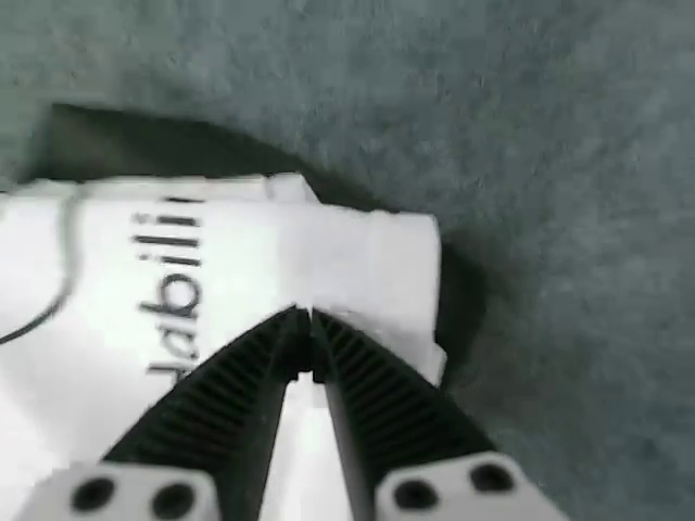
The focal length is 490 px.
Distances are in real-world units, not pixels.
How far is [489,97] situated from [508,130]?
0.01m

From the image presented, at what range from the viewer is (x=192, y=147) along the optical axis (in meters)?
0.18

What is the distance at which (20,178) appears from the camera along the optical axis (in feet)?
0.62

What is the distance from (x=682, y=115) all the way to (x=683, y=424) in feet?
0.40

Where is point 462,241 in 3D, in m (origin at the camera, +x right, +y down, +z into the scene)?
(0.048, -0.005, 0.194)

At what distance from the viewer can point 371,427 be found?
0.09m

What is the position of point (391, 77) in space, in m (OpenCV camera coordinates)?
(0.020, -0.069, 0.192)

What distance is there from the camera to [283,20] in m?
0.19

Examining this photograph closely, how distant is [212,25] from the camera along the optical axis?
19.1 cm

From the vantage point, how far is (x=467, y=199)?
19.4 cm

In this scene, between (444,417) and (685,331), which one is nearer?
(444,417)

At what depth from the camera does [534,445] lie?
0.19 meters

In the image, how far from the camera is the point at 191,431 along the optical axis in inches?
3.46

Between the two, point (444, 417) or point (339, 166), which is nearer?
point (444, 417)

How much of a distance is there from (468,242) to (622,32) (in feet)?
0.33

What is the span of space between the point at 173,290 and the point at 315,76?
0.320 ft
